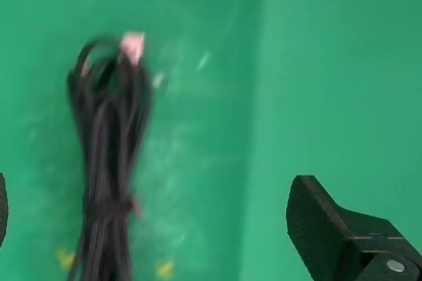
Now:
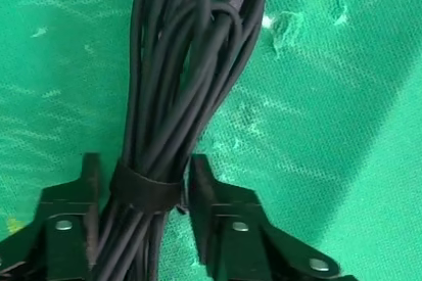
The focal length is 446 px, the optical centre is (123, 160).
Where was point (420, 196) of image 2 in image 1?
[313, 160]
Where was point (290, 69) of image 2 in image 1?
[186, 111]
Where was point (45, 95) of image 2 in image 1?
[48, 177]
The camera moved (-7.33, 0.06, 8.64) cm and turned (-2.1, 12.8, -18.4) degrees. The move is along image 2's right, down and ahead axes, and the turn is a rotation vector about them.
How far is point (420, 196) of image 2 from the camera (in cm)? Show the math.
In image 1: (313, 160)
Lens distortion: small
Corrected for the turn = (313, 160) rotated by (2.1, -12.8, 18.4) degrees = (199, 185)
Shift in x = 199 − 420 = -221 px
Pixels from centre = 199 − 123 = 76 px
Depth = (focal length × move right − pixels from centre × move ahead) ÷ shift = (446 × (-7.33) − 76 × 8.64) ÷ (-221) = (-3269.18 − 656.64) ÷ (-221) = -3925.82 ÷ (-221) = 17.8 cm
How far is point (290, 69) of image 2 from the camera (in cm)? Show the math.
In image 1: (186, 111)
Lens distortion: small
Corrected for the turn = (186, 111) rotated by (2.1, -12.8, 18.4) degrees = (102, 102)
Shift in x = 102 − 290 = -188 px
Pixels from centre = 102 − 123 = -21 px
Depth = (focal length × move right − pixels from centre × move ahead) ÷ shift = (446 × (-7.33) − (-21) × 8.64) ÷ (-188) = (-3269.18 − (-181.44)) ÷ (-188) = -3087.74 ÷ (-188) = 16.4 cm
